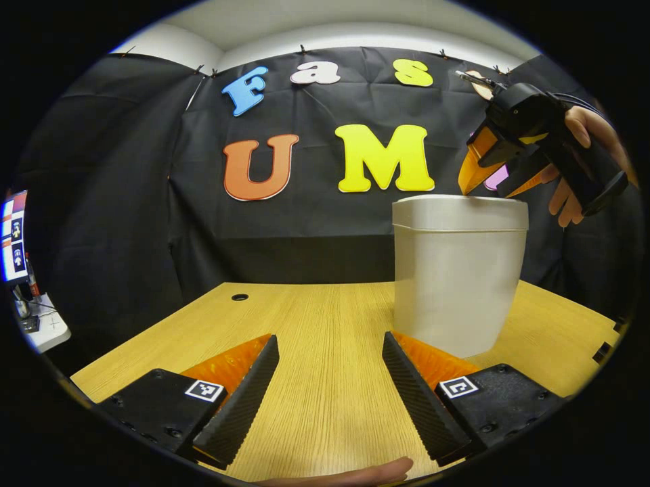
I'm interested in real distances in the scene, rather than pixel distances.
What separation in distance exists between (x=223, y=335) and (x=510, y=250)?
1.679ft

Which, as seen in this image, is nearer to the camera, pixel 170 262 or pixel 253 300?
pixel 253 300

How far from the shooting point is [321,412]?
7.17 inches

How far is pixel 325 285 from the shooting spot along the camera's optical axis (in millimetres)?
668

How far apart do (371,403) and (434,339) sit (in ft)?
0.443

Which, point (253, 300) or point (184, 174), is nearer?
point (253, 300)

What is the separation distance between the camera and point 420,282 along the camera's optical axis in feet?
0.812

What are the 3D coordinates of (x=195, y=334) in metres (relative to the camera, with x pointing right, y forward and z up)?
(-0.265, 0.345, -0.206)

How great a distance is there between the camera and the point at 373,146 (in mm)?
662

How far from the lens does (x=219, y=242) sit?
72.2cm

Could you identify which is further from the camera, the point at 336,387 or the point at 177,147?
the point at 177,147

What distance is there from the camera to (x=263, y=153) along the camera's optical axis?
0.697m

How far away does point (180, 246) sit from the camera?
28.20 inches

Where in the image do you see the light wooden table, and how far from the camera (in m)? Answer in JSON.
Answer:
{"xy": [321, 325], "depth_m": 0.420}

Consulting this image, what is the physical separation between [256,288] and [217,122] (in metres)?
0.762

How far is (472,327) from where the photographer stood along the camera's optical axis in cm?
24.0

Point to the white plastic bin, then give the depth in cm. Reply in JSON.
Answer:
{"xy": [456, 270], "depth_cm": 22.9}

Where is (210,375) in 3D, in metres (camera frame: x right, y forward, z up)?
(-0.059, 0.080, -0.075)

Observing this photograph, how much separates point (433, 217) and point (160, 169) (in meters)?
0.915
